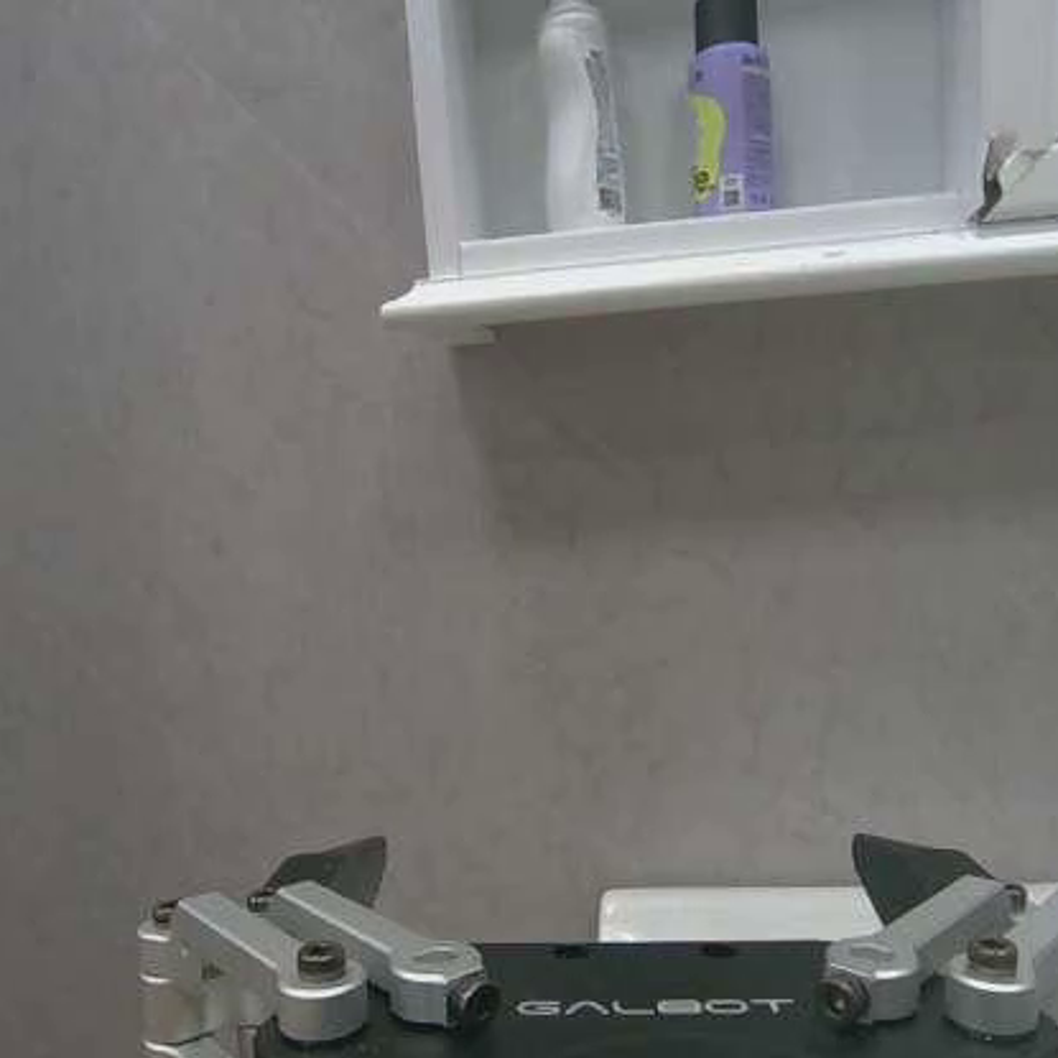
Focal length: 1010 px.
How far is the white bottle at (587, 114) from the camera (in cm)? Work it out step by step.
Actual size ≈ 3.6 cm
Endpoints: (546, 116), (615, 113)
Size in the image = √((615 - 546)² + (116 - 113)²) = 69 px
Distance from the camera = focal length · actual size / size in the image = 1010 · 3.6 / 69 = 52.7 cm
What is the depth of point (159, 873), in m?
0.697
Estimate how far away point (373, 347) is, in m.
0.608
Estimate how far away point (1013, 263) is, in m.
0.450
